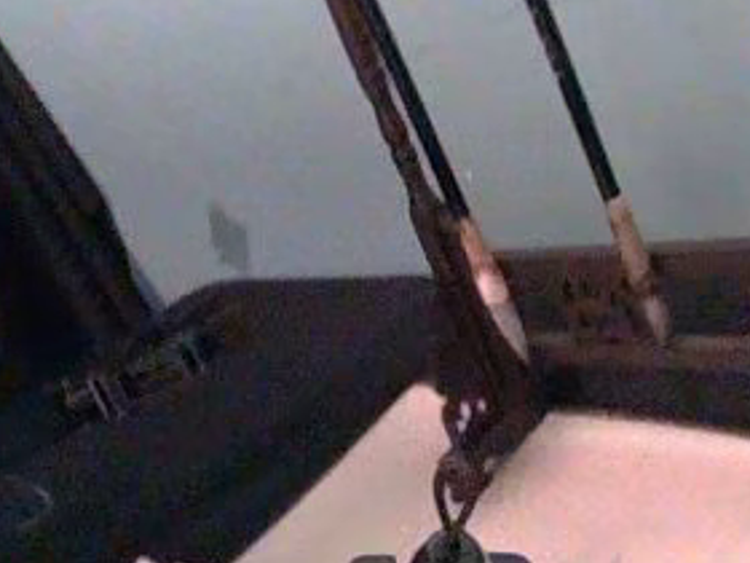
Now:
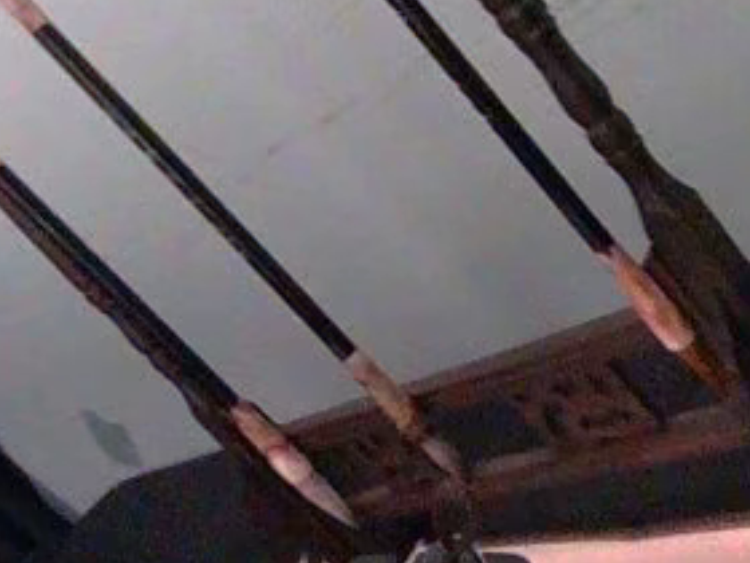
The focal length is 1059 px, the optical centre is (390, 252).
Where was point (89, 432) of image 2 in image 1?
[208, 227]
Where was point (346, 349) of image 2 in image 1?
[611, 191]
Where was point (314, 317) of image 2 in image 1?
[594, 151]
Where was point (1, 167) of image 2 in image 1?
out of view
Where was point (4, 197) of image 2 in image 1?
out of view
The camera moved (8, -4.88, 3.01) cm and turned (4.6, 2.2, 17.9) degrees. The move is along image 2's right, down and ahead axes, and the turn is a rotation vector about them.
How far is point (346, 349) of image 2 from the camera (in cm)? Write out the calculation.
Same point in image 1: (611, 191)
Lens distortion: small
Without the rotation = (611, 191) rotated by (-4.6, -2.2, -17.9) degrees = (553, 217)
Disparity in x = 553 - 346 = 207 px
Pixels from centre = 553 - 390 = 163 px
Depth = (focal length * move right - pixels from centre * move ahead) / disparity = (1059 * 8 - 163 * 3.01) / 207 = (8472 - 490.63) / 207 = 7981.37 / 207 = 38.6 cm
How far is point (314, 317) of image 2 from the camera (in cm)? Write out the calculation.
Same point in image 1: (594, 151)
Lens distortion: small
Without the rotation = (594, 151) rotated by (-4.6, -2.2, -17.9) degrees = (524, 185)
Disparity in x = 524 - 314 = 210 px
Pixels from centre = 524 - 390 = 134 px
Depth = (focal length * move right - pixels from centre * move ahead) / disparity = (1059 * 8 - 134 * 3.01) / 210 = (8472 - 403.34) / 210 = 8068.66 / 210 = 38.4 cm
